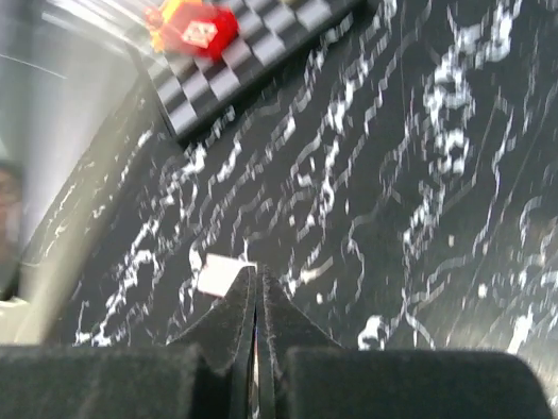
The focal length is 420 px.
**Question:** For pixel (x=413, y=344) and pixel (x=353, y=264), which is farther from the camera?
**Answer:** Pixel (x=353, y=264)

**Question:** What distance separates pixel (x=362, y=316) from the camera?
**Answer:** 36.4 cm

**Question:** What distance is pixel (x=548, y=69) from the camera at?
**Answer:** 39.3 cm

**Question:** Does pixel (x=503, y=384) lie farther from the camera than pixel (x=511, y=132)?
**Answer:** No

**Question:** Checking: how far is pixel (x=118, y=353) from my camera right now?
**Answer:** 3.3 cm

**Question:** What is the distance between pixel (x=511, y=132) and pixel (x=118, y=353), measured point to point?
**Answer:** 42.0 cm

